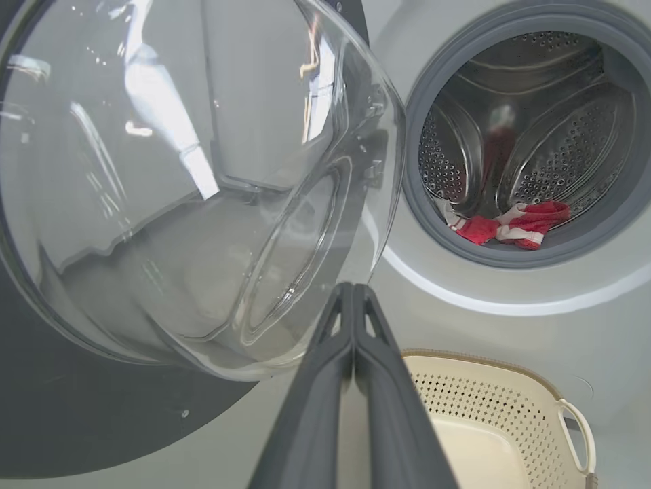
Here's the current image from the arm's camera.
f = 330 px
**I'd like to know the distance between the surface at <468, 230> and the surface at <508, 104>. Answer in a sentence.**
My estimate is 0.342 m.

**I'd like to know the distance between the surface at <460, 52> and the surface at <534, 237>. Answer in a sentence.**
My estimate is 0.273 m.

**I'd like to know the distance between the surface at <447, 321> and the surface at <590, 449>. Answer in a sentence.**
My estimate is 0.247 m.

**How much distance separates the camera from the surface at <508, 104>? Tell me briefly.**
About 0.648 m from the camera.

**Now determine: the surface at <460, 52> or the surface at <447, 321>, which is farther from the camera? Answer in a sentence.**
The more distant is the surface at <447, 321>.

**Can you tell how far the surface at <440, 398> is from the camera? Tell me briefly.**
Approximately 0.546 m.

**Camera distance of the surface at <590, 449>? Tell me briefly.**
0.362 m, roughly.

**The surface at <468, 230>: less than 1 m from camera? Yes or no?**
yes

